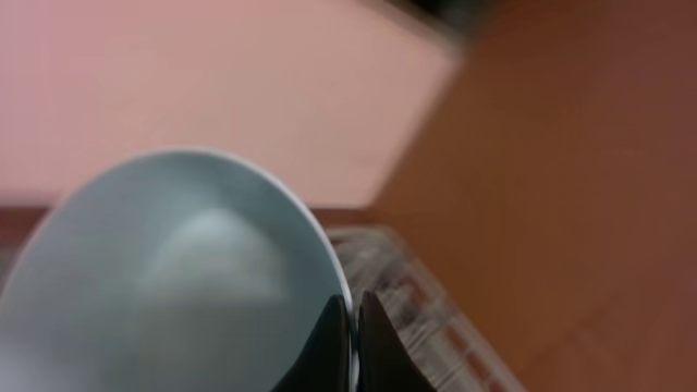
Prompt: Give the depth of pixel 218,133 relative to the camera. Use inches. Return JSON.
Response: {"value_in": 19.4}

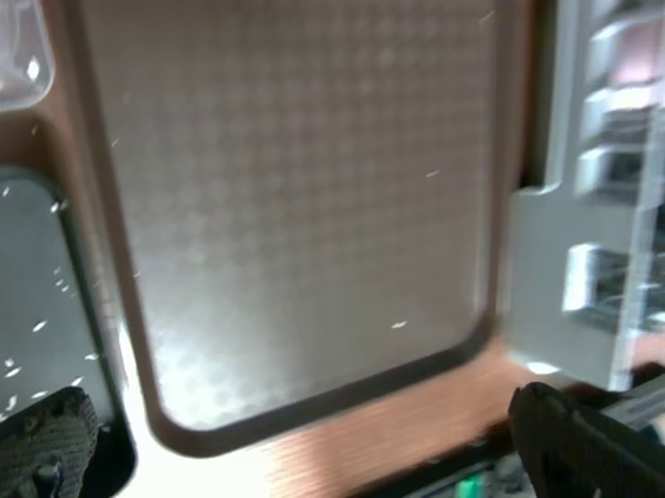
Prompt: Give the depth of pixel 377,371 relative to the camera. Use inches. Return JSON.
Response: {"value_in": 14.3}

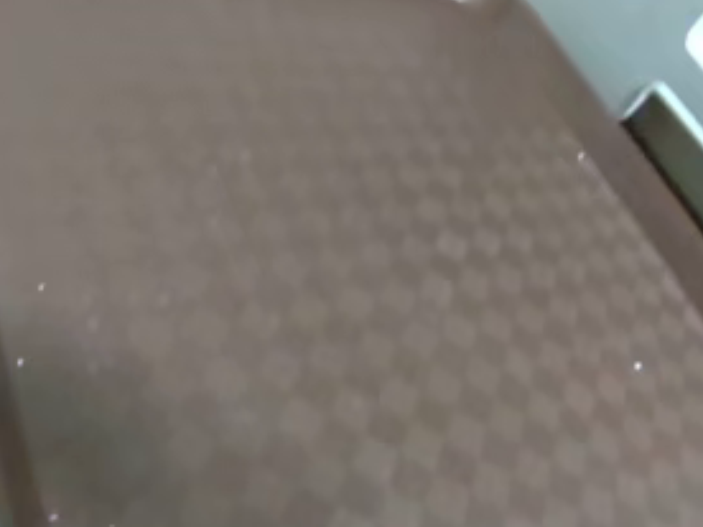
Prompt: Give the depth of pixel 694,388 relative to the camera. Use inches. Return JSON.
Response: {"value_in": 12.6}

